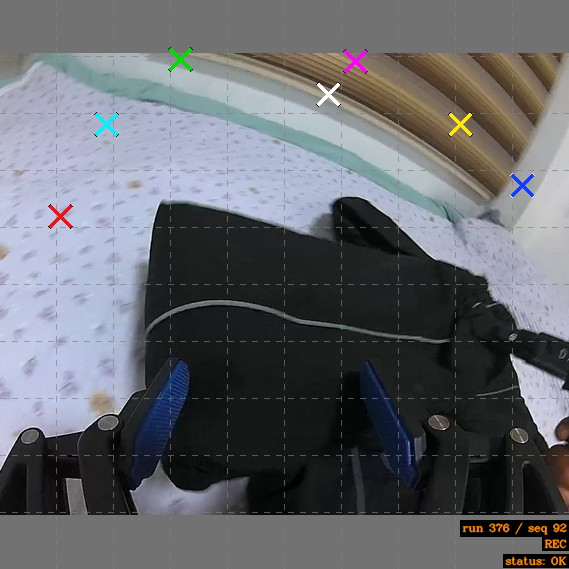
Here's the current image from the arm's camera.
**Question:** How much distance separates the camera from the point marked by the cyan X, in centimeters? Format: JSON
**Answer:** {"estimate_cm": 48.9}

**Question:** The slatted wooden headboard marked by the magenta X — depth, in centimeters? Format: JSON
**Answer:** {"estimate_cm": 70.8}

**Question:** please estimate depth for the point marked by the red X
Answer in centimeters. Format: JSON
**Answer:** {"estimate_cm": 29.4}

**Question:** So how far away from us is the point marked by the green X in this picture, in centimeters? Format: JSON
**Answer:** {"estimate_cm": 65.8}

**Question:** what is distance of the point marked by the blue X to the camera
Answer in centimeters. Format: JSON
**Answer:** {"estimate_cm": 90.7}

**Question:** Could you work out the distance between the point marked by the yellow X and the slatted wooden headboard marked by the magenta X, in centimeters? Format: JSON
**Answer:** {"estimate_cm": 46.2}

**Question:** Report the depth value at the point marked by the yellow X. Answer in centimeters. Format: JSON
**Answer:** {"estimate_cm": 83.9}

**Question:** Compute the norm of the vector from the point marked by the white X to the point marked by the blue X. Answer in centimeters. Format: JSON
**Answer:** {"estimate_cm": 89.5}

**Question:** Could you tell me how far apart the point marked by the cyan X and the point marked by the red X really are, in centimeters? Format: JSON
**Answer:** {"estimate_cm": 33.6}

